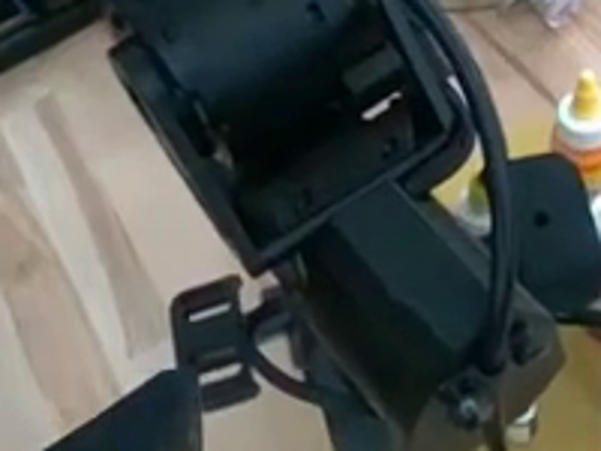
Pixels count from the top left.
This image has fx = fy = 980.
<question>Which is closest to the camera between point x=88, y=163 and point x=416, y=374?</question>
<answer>point x=416, y=374</answer>
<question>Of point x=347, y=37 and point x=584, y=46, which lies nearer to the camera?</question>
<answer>point x=347, y=37</answer>
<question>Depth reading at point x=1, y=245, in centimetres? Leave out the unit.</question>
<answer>63.8</answer>
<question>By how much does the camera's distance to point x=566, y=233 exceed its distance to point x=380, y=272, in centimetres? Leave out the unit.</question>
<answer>11.5</answer>
